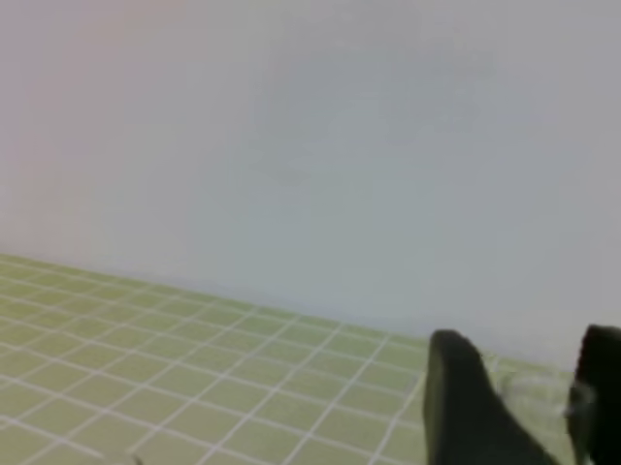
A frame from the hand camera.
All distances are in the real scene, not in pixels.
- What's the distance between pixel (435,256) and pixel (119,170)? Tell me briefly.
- I'd say 35.9cm.
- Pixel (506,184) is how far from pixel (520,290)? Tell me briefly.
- Looks like 9.2cm.
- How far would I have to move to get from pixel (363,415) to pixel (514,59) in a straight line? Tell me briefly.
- Just about 29.2cm.
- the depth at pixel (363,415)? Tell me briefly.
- Close to 42.1cm.
